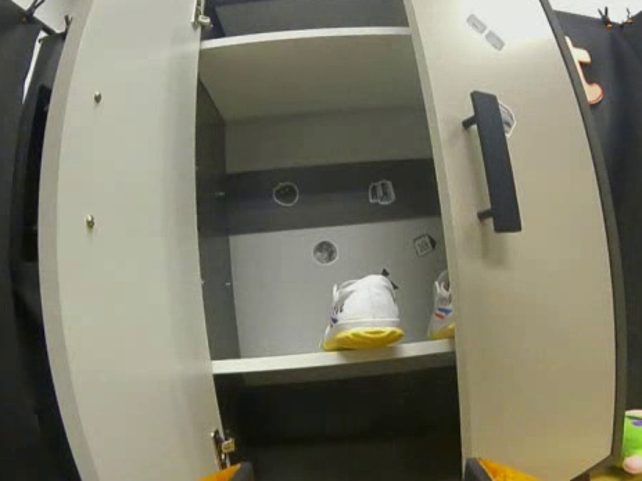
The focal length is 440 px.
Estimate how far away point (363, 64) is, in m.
0.56
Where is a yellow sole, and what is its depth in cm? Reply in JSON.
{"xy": [361, 337], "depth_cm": 41.2}
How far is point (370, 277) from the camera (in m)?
0.44
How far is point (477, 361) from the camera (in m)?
0.40
